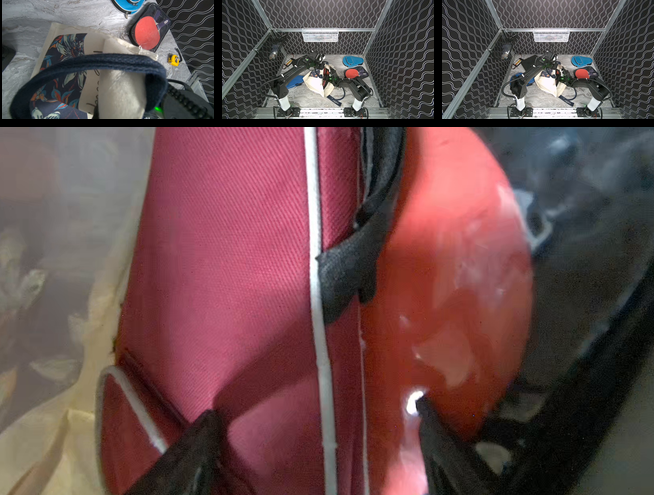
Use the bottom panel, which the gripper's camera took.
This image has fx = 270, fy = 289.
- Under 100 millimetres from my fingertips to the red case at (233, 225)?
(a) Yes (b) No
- a
